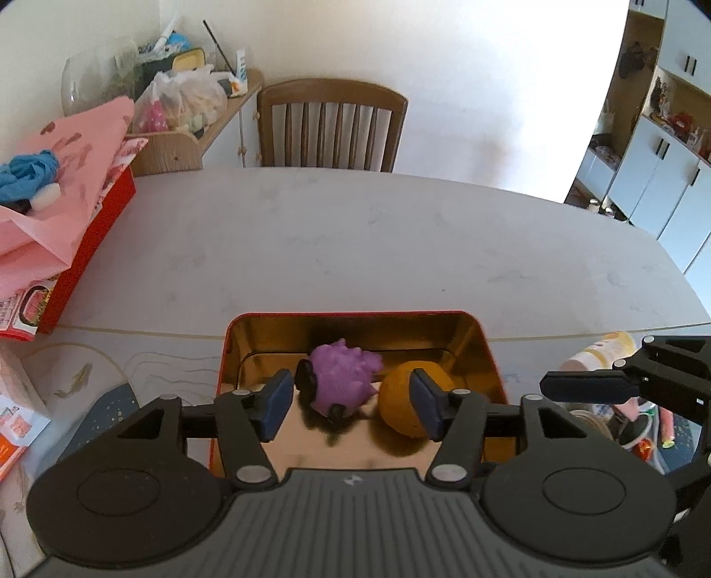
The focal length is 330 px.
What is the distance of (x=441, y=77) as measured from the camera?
0.882 m

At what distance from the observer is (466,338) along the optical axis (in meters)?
0.247

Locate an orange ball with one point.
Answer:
[400,405]

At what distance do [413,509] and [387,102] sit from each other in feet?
3.372

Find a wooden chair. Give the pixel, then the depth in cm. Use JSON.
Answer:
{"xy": [333, 91], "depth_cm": 85.9}

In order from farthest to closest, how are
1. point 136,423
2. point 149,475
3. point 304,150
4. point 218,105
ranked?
point 304,150
point 218,105
point 136,423
point 149,475

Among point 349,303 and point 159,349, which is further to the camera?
point 349,303

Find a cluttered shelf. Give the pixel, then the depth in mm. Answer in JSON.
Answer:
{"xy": [187, 102], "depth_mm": 475}

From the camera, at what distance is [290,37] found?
2.517 ft

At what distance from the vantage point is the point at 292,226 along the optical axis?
1.268ft

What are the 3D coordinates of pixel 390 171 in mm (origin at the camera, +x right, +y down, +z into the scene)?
(126, -407, 1029)

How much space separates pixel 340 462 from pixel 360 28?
106.8cm

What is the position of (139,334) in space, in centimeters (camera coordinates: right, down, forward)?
(-20.0, 3.6, 26.7)

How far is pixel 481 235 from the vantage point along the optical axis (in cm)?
41.1

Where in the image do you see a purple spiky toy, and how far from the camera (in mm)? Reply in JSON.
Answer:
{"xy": [342, 378], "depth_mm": 209}

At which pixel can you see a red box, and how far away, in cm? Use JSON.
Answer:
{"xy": [89, 240], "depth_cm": 31.5}

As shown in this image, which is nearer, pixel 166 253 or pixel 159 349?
pixel 159 349

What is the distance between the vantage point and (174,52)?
21.44 inches

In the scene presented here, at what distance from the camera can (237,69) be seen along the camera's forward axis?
698 mm

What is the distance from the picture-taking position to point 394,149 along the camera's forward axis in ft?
3.187

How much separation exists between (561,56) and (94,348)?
1.430 metres

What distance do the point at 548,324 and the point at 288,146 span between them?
939 millimetres
